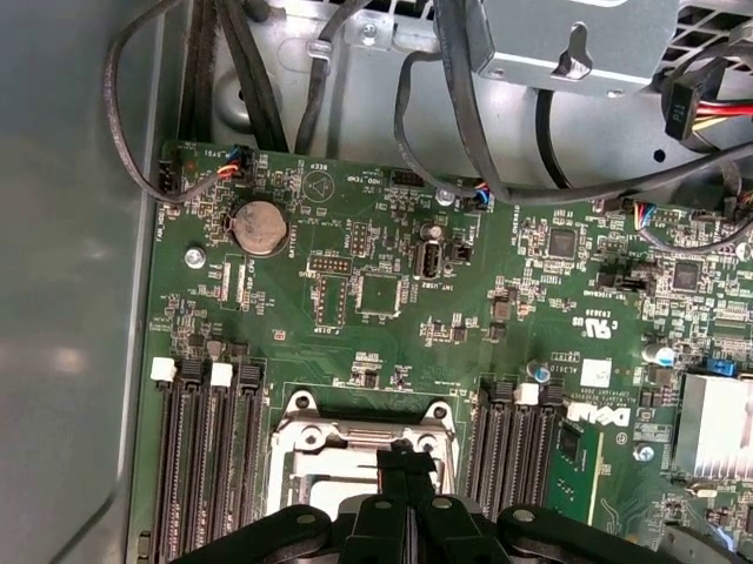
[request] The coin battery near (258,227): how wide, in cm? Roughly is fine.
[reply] 2 cm
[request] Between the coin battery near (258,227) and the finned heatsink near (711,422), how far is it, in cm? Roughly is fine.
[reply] 20 cm
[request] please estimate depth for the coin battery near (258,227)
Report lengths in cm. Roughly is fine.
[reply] 17 cm
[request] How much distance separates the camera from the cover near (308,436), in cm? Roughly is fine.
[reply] 18 cm
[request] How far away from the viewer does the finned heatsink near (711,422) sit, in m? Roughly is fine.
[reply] 0.19 m
